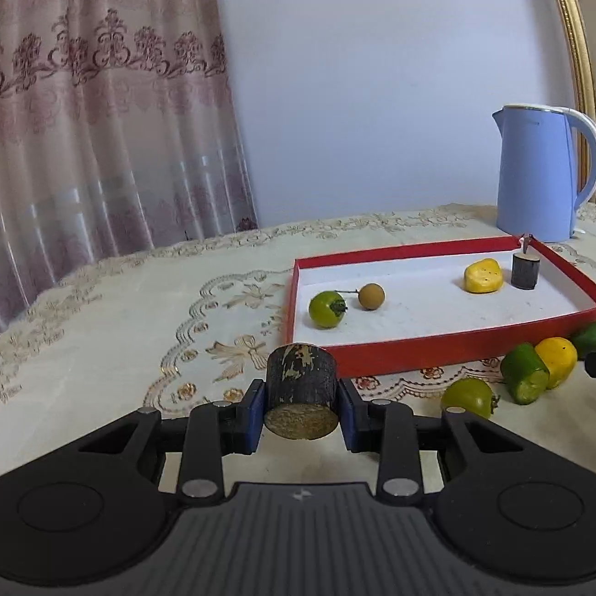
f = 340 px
Which way, left or right, is the wrong direction to pan the camera to centre the red-rimmed white tray @ x=427, y=323?
Answer:
left
A helper must lay a rope straight from the camera to one object. Which requires the longest rope, the dark cylinder @ x=302, y=373 or the brown fruit @ x=371, y=295?
Answer:
the brown fruit
